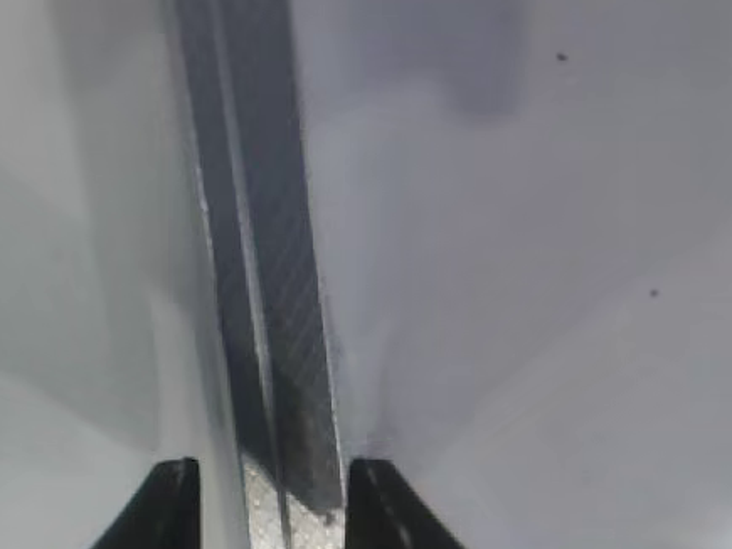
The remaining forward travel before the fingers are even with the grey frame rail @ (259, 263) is 0.017 metres.
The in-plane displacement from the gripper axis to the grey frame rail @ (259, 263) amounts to 0.002 metres to the left and 0.034 metres up.
